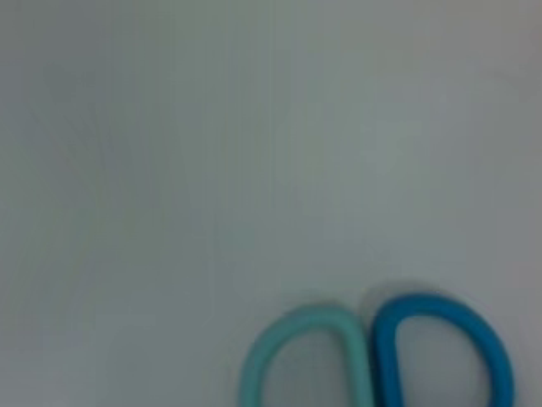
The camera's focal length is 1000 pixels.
**The surface at 344,364 from the surface at 154,124, distance?**
6.3cm.

**Could you estimate how far the surface at 154,124 is from the camera?**
20.9cm.

**Quick sanity check: the surface at 390,5 more than 10cm out from the camera?**
Yep.

**Give me the depth of the surface at 470,47.**
21.1cm.

